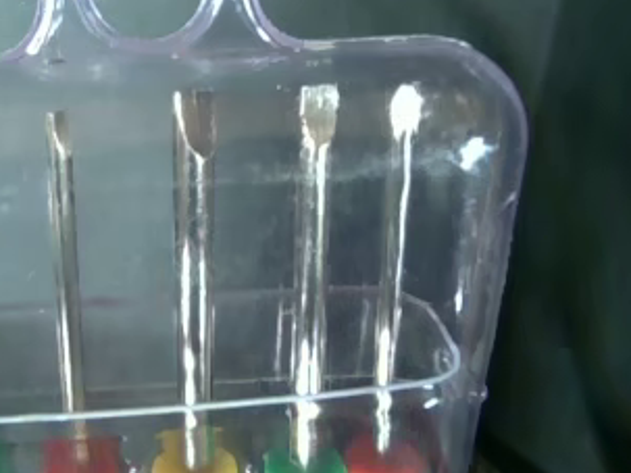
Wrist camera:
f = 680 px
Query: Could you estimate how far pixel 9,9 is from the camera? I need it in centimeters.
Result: Roughly 12.1 centimeters from the viewpoint.
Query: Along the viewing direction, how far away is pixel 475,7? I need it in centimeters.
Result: Close to 13.2 centimeters.
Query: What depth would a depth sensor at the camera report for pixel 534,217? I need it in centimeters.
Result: Pixel 534,217 sits about 15.0 centimeters away.
